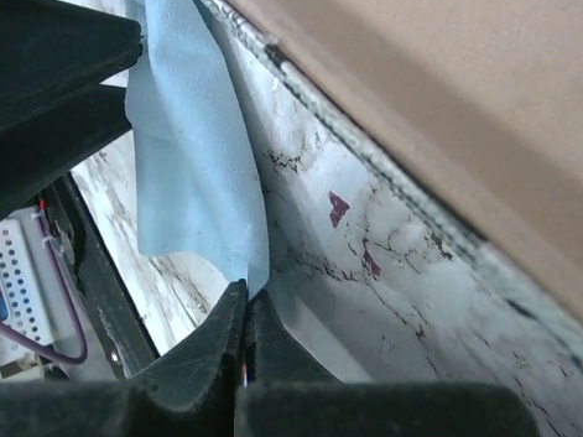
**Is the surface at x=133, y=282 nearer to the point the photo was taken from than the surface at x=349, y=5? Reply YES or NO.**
NO.

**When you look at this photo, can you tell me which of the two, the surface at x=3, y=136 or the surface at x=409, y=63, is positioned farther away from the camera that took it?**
The surface at x=3, y=136.

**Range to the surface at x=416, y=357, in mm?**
119 millimetres.

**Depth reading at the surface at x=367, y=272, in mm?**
125 millimetres.

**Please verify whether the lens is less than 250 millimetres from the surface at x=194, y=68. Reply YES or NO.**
YES.

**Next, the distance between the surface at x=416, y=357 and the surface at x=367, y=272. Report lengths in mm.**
24 millimetres.

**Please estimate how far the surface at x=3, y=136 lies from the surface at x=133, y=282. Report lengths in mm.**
157 millimetres.

